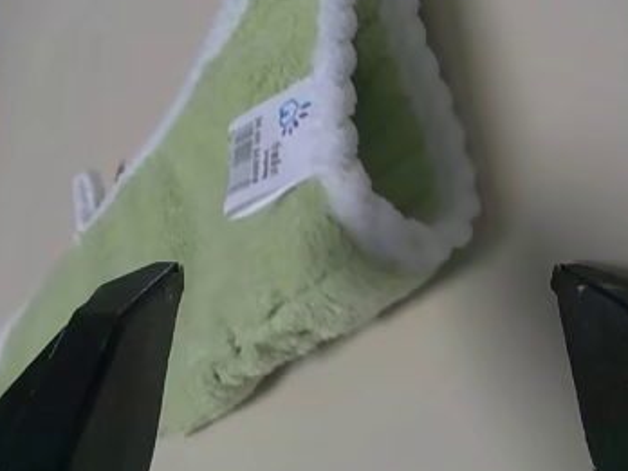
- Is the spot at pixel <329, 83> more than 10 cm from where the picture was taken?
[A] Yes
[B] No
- A
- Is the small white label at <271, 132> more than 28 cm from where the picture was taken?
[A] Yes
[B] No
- B
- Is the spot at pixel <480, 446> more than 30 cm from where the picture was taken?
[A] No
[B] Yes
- A
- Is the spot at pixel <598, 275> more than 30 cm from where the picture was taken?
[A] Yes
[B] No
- B
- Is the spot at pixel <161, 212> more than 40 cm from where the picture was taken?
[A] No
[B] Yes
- A
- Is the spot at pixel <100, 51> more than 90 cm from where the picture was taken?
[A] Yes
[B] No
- B
